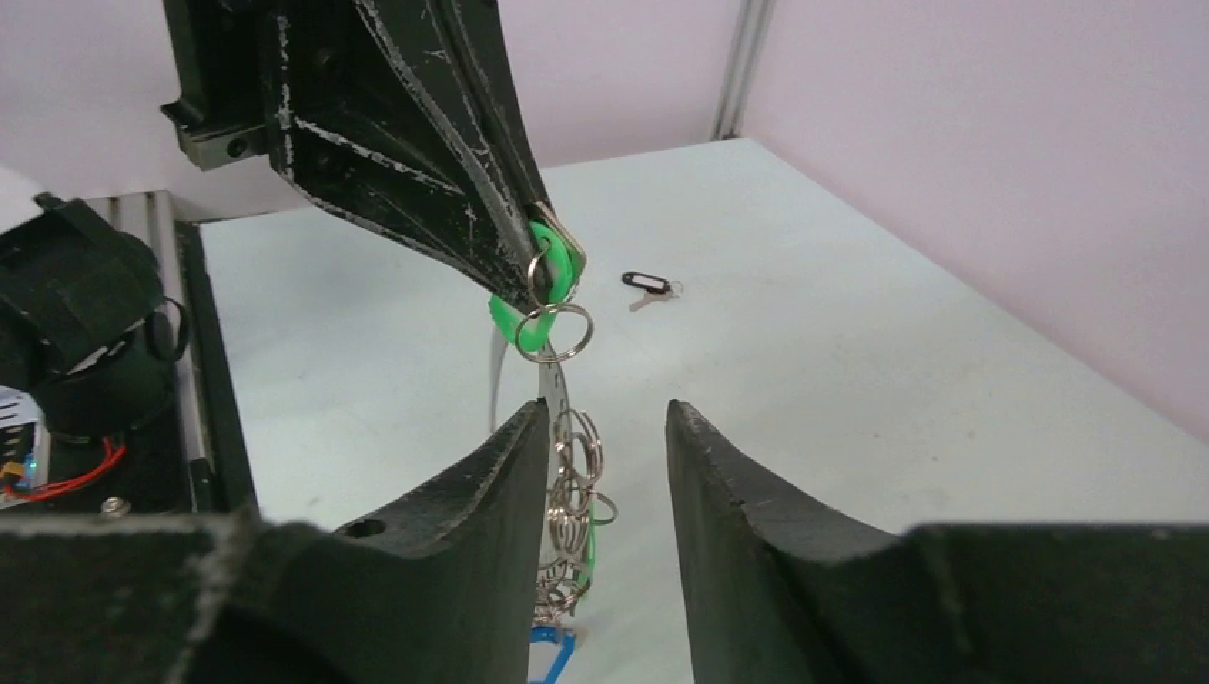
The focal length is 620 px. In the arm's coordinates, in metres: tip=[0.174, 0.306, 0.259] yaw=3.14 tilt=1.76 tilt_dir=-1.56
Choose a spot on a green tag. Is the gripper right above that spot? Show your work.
Green tag: pixel (561, 257)
Spot straight below the gripper: below the image
Gap right in the image ≈ -0.014 m
Gap up in the image ≈ 0.035 m
Image right, in the arm's axes = (cos(yaw), sin(yaw)) = (cos(3.14), sin(3.14)) = (-1.000, 0.002)
Image up, in the arm's axes = (-sin(yaw), cos(yaw)) = (-0.002, -1.000)
Move = gap right × image right + gap up × image up = -0.014 × (-1.000, 0.002) + 0.035 × (-0.002, -1.000) = (0.014, -0.035) m
Target = tip + move = (0.174, 0.306) + (0.014, -0.035) = (0.188, 0.271) m
Distance to move = √(0.014² + (-0.035)²) = 0.038 m
Lined up (within 0.02 m)? 0.038 ≥ 0.02, so no
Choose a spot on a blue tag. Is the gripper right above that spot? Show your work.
Blue tag: pixel (549, 649)
Spot straight below the gripper: below the image
Gap right in the image ≈ -0.009 m
Gap up in the image ≈ 0.050 m
Image right, in the arm's axes = (cos(yaw), sin(yaw)) = (cos(3.14), sin(3.14)) = (-1.000, 0.002)
Image up, in the arm's axes = (-sin(yaw), cos(yaw)) = (-0.002, -1.000)
Move = gap right × image right + gap up × image up = -0.009 × (-1.000, 0.002) + 0.050 × (-0.002, -1.000) = (0.009, -0.050) m
Target = tip + move = (0.174, 0.306) + (0.009, -0.050) = (0.183, 0.256) m
Distance to move = √(0.009² + (-0.050)²) = 0.051 m
Lined up (within 0.02 m)? 0.051 ≥ 0.02, so no
